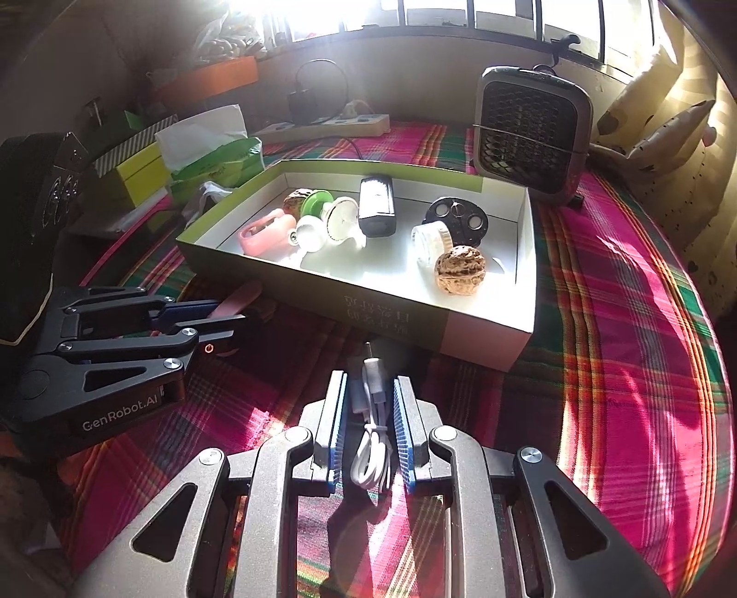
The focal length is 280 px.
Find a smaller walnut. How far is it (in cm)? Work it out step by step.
Pixel: (459, 268)
Endpoints: (460, 245), (460, 295)
Apparent size = 295 - 245 = 50 px
Real size ≈ 2.7 cm
Depth = focal length * real size / apparent size = 280 * 2.7 / 50 = 15.1 cm
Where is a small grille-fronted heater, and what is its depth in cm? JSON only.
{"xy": [533, 119], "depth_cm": 17.6}
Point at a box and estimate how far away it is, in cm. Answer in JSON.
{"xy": [461, 329], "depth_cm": 12.1}
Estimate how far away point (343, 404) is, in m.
0.100
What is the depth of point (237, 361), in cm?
15.1
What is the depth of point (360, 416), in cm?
11.8
